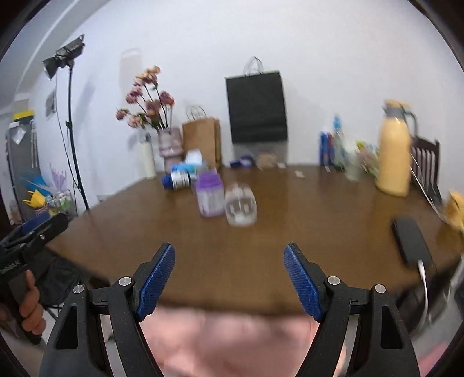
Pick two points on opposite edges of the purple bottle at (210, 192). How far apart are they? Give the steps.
True span: about 10.1 cm
Opposite edges: (207, 171), (214, 215)
Span in pixels = sqrt((214 - 207)^2 + (215 - 171)^2) = 45 px
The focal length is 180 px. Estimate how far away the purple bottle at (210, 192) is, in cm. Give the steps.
Depth = focal length * true span / span in pixels = 180 * 10.1 / 45 = 40.4 cm
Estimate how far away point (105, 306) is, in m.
0.055
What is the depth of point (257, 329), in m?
0.197
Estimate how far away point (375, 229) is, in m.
0.272
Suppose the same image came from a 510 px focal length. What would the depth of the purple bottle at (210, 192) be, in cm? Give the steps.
Depth = focal length * true span / span in pixels = 510 * 10.1 / 45 = 114.5 cm
